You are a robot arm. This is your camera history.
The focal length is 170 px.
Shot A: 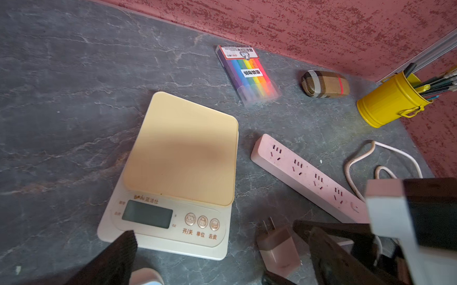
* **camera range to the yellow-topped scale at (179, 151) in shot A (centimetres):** 21.0
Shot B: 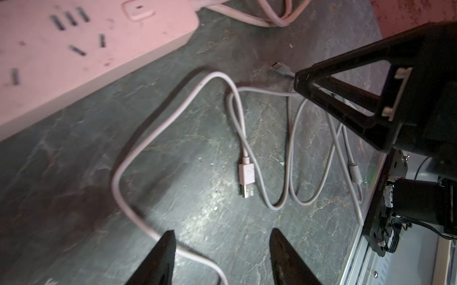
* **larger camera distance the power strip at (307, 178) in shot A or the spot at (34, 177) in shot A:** power strip at (307, 178) in shot A
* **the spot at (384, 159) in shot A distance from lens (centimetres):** 46.2
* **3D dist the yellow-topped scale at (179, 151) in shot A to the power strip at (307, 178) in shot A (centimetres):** 20.4
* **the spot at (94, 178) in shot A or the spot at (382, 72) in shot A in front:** spot at (94, 178) in shot A
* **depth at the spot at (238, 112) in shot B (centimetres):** 17.2
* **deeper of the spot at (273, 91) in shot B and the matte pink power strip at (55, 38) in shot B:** spot at (273, 91) in shot B
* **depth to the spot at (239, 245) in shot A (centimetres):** 23.0
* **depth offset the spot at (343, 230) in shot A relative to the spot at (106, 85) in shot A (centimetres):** -4.4
